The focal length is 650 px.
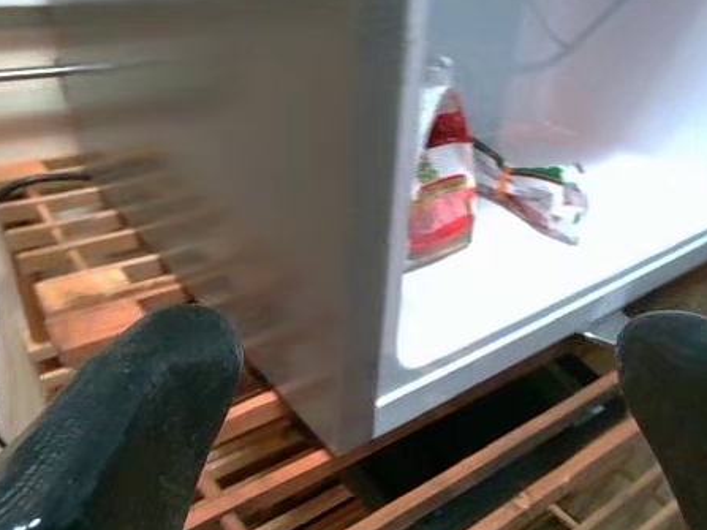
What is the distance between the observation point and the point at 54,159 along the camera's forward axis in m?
0.587

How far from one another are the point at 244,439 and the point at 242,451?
0.011m

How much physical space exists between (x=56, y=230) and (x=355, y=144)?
1.145 feet

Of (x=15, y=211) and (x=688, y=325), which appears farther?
(x=15, y=211)

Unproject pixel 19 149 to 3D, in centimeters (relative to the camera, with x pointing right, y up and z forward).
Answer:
(-29.2, 10.1, 57.1)

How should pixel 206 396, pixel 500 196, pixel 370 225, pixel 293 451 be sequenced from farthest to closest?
pixel 500 196
pixel 293 451
pixel 370 225
pixel 206 396

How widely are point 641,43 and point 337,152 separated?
40.1 cm

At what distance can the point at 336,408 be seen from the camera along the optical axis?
0.958 feet

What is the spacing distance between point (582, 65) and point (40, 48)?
1.520 ft

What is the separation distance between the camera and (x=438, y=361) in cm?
32.6

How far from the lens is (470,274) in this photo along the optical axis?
0.389 meters

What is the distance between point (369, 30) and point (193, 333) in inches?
5.73

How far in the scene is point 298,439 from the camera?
1.090ft

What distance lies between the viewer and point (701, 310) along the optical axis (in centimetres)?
45.6

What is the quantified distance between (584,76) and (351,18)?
0.427m

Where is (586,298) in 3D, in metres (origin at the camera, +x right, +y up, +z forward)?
(0.142, -0.021, 0.388)

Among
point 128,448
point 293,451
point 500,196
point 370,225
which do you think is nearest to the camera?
point 128,448

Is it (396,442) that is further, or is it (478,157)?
(478,157)

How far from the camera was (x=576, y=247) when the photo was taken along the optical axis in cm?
42.6

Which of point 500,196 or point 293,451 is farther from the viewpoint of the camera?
point 500,196

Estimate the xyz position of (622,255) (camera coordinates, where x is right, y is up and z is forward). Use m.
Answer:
(0.179, 0.006, 0.421)

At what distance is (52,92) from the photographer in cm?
56.4

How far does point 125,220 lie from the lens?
0.499 m
